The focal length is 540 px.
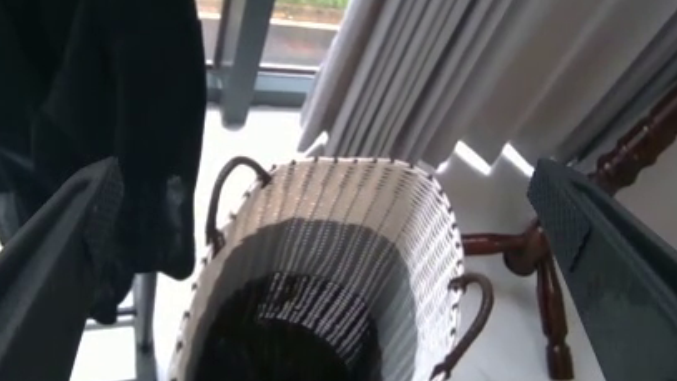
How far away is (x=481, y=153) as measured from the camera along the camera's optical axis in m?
1.570

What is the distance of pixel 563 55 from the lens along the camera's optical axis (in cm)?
132.5

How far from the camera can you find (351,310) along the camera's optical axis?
41.55 inches

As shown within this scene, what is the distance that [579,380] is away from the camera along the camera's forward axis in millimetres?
1239

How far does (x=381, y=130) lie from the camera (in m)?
1.370

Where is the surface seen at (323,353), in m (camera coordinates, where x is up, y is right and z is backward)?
(-0.328, -0.031, -1.084)

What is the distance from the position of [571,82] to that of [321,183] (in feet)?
2.908

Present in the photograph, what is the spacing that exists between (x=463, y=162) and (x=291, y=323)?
770mm

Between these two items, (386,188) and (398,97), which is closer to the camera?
(386,188)

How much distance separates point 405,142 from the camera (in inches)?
56.32

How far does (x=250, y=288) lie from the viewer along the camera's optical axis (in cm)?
97.1

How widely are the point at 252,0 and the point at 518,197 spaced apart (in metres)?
0.903

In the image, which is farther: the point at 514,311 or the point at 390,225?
the point at 514,311

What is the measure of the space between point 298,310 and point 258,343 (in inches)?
4.08

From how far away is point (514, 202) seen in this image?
61.10 inches

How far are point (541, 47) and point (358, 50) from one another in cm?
42.3

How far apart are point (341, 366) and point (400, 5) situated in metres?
0.723

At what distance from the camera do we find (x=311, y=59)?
152.9cm

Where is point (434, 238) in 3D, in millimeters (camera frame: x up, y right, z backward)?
(-74, 145, -838)

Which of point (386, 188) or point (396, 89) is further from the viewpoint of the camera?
point (396, 89)

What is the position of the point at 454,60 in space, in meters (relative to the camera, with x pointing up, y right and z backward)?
(0.285, 0.254, -1.211)
